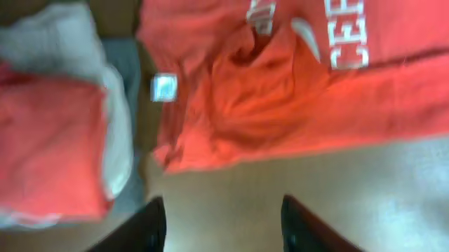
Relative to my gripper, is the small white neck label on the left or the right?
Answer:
left
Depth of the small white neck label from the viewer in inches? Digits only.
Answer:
13.9
